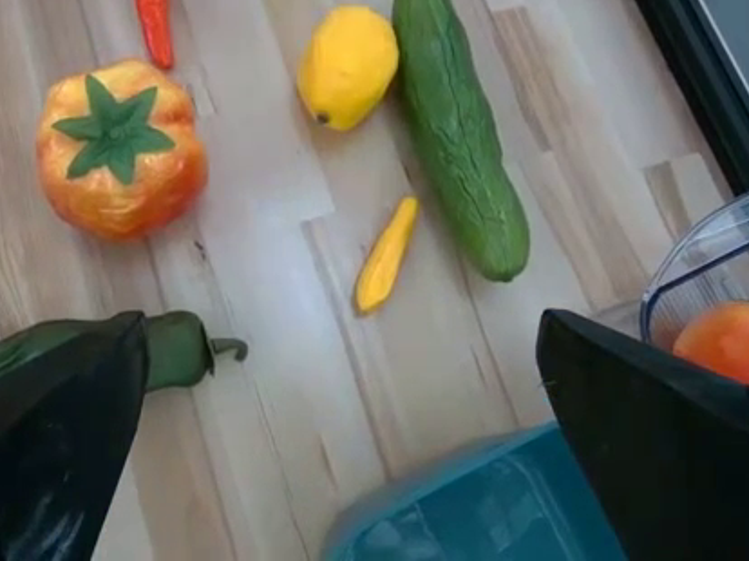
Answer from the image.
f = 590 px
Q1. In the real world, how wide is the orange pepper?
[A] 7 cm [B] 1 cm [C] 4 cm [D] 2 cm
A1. A

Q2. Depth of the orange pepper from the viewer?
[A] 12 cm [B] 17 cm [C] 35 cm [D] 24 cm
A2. D

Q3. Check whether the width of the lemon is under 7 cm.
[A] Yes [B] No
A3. A

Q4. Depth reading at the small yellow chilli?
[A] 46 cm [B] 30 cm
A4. B

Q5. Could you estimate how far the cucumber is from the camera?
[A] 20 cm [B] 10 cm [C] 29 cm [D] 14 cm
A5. C

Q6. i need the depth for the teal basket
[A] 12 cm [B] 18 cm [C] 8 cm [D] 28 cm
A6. D

